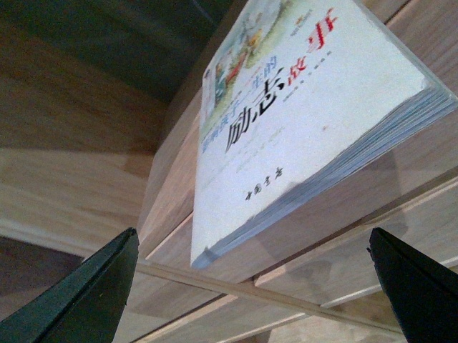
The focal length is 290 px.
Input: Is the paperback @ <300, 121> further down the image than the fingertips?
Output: No.
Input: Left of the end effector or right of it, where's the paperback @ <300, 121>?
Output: Right!
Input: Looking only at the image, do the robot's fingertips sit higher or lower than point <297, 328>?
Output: In the image, the robot's fingertips appear higher than point <297, 328>.
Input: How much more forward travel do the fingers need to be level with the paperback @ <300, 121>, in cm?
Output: Looks like 4.0 cm.
